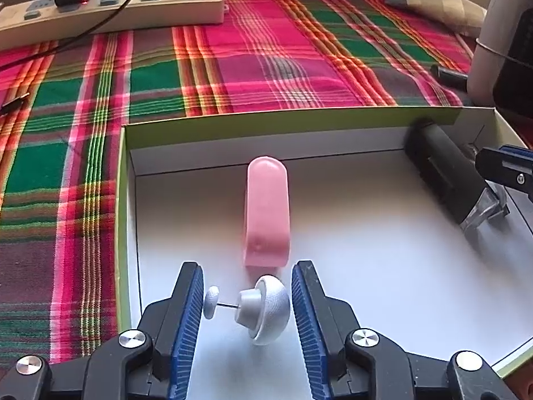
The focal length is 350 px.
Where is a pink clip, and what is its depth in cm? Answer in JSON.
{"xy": [266, 233], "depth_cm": 13.8}
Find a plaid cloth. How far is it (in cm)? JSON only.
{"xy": [1, 272], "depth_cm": 13.6}
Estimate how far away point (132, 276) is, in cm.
12.6
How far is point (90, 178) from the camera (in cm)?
17.6
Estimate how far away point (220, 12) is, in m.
0.305
